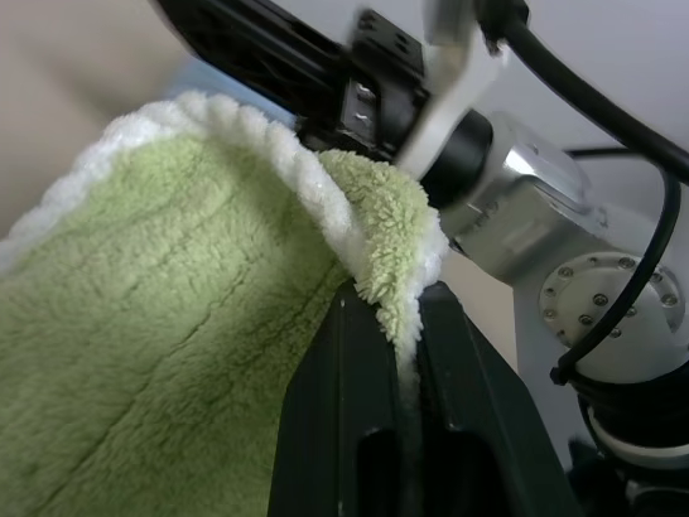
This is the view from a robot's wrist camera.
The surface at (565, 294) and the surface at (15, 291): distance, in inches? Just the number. 7.6
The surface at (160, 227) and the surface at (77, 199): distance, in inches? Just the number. 0.7
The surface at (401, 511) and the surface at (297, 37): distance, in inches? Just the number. 5.9
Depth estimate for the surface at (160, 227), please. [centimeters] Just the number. 10.3
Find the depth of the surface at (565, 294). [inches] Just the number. 8.1
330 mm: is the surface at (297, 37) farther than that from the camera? nope
